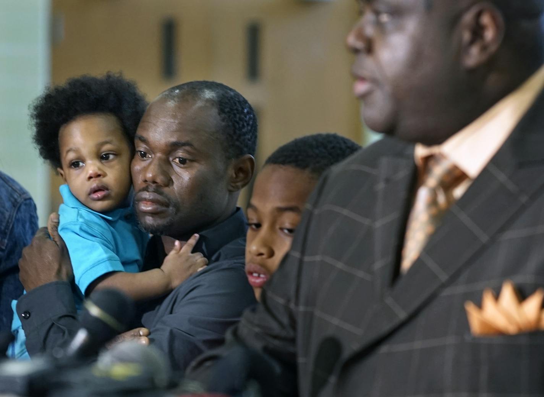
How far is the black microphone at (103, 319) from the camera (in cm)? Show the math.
Edge pixels: (111, 289), (83, 359)
True size across the view ≈ 9.6 cm
Size in the image = sqrt((111 - 83)^2 + (359 - 289)^2) = 75 px
Focal length ≈ 2820 px
Depth = focal length * true size / size in the image = 2820 * 9.6 / 75 = 361.0 cm
